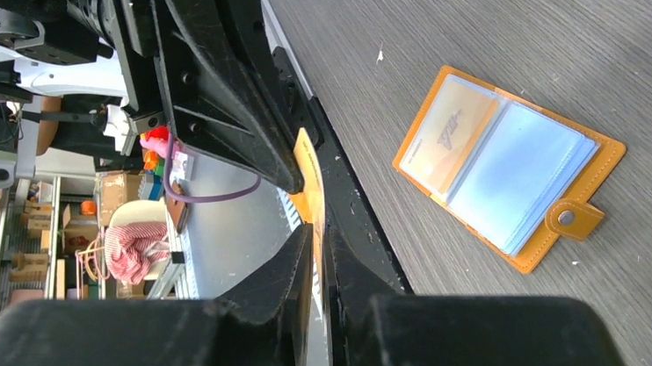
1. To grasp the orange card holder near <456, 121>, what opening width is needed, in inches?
4.0 inches
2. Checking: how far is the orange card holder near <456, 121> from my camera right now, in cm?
31.6 centimeters
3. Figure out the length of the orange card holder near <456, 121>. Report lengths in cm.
17.1 centimeters
